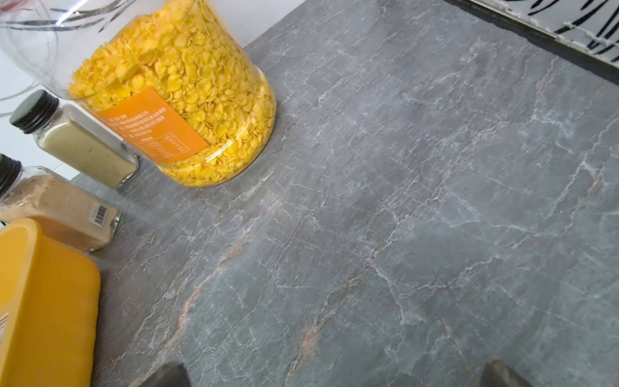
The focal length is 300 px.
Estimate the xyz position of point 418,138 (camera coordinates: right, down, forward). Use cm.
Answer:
(8.6, -4.0, 22.8)

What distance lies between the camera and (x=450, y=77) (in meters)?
0.243

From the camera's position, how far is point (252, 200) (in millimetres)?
274

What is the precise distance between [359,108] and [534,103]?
134 millimetres

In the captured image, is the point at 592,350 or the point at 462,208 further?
the point at 462,208

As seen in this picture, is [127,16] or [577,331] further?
[127,16]

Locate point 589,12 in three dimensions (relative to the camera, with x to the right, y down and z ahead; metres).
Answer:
(0.232, -0.139, 0.234)

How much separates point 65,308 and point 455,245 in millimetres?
295

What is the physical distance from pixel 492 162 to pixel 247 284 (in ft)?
0.637

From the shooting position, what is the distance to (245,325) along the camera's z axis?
0.708ft

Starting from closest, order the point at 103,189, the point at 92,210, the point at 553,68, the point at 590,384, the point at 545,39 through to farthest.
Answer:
the point at 590,384, the point at 553,68, the point at 545,39, the point at 92,210, the point at 103,189

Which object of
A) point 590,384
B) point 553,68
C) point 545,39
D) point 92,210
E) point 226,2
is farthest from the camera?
point 226,2

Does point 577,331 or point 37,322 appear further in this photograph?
point 37,322

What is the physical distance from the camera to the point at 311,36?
0.365 m

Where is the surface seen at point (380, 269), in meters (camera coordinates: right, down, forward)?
(0.047, 0.047, 0.192)

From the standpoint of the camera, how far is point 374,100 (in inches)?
10.57

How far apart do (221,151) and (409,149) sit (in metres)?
0.159

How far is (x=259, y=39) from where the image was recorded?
1.362 ft

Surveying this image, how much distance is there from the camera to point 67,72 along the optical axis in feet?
0.701

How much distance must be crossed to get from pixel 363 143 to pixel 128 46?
0.175 meters

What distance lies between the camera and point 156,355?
0.237 metres

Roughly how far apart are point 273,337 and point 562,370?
0.161 metres

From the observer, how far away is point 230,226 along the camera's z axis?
0.270 metres
